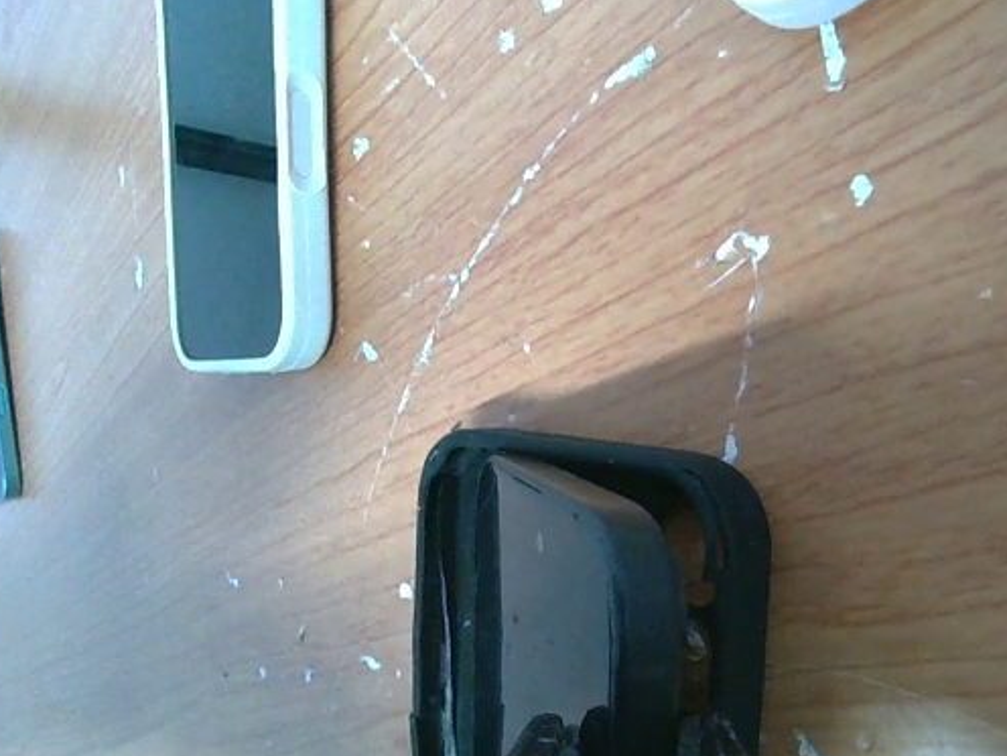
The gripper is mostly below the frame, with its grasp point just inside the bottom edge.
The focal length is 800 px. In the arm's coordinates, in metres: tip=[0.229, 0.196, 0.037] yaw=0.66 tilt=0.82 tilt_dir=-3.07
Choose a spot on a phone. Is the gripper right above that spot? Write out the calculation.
Phone: at (242, 53)
Where the gripper would land: (630, 746)
Gap right in the picture ~ -0.135 m
Gap up in the picture ~ 0.129 m
Picture right, in the arm's axes = (cos(yaw), sin(yaw)) = (cos(0.66), sin(0.66)) = (0.790, 0.613)
Picture up, in the arm's axes = (-sin(yaw), cos(yaw)) = (-0.613, 0.790)
Move = gap right * picture right + gap up * picture up = -0.135 * (0.790, 0.613) + 0.129 * (-0.613, 0.790) = (-0.186, 0.019) m
Goal = tip + move = (0.229, 0.196) + (-0.186, 0.019) = (0.043, 0.215) m
Length of the move = sqrt((-0.186)**2 + 0.019**2) = 0.187 m
Lined up (within 0.02 m)? 0.187 >= 0.02, so no
